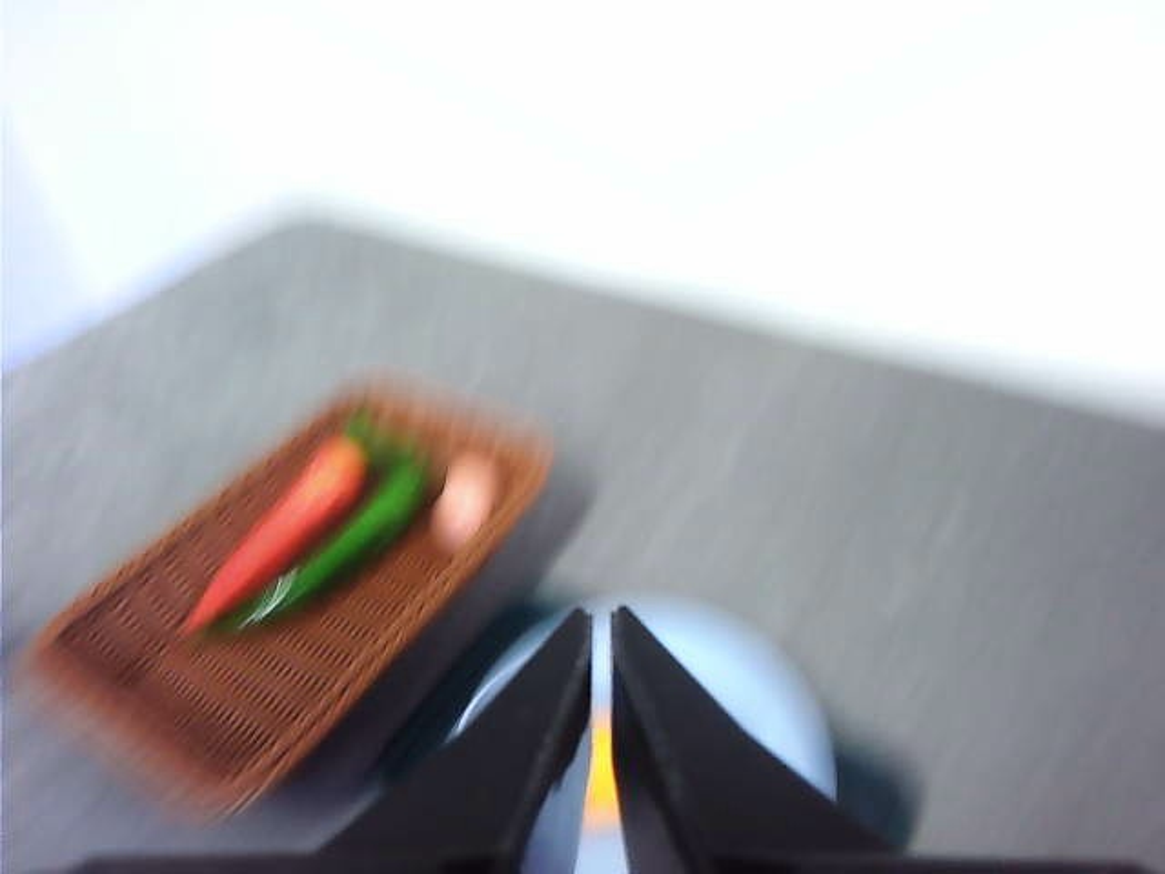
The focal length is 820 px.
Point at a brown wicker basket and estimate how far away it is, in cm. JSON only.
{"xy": [212, 718], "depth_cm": 48.0}
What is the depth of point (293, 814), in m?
0.449
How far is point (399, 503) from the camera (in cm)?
56.4
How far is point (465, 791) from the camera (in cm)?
7.3
